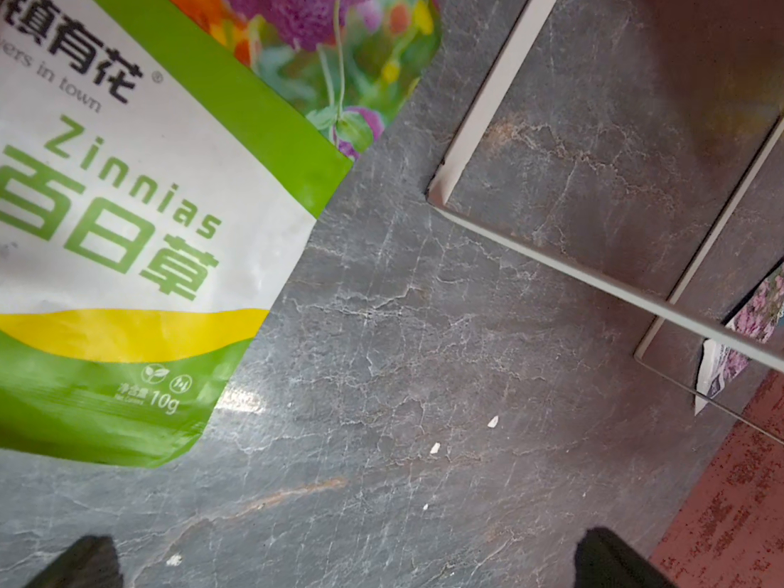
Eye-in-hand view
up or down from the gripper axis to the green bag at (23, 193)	up
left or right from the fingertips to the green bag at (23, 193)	left
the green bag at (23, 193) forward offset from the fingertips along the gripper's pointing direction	4.6 centimetres
